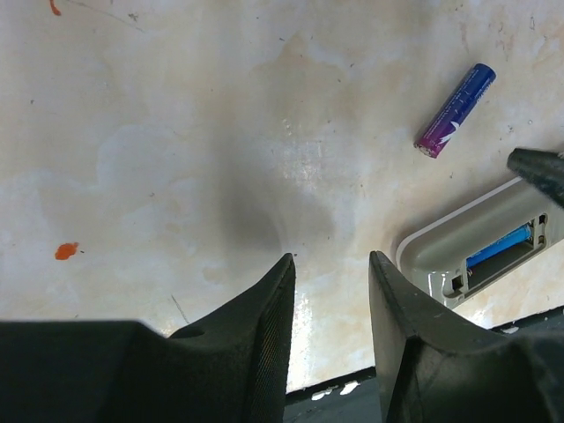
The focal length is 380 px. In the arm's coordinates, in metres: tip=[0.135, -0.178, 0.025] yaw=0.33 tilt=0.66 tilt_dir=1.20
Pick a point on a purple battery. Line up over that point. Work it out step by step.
Purple battery: at (479, 78)
Where the gripper would land: (317, 244)
Offset right in the picture ≈ 0.069 m
Offset up in the picture ≈ 0.067 m
Picture right, in the arm's axes = (cos(yaw), sin(yaw)) = (cos(0.33), sin(0.33)) = (0.946, 0.324)
Picture up, in the arm's axes = (-sin(yaw), cos(yaw)) = (-0.324, 0.946)
Move = offset right × picture right + offset up × picture up = 0.069 × (0.946, 0.324) + 0.067 × (-0.324, 0.946) = (0.044, 0.086) m
New position = tip + move = (0.135, -0.178) + (0.044, 0.086) = (0.179, -0.092) m
Distance to move = √(0.044² + 0.086²) = 0.097 m
Lined up to begin with (within 0.02 m)? 0.097 ≥ 0.02, so no
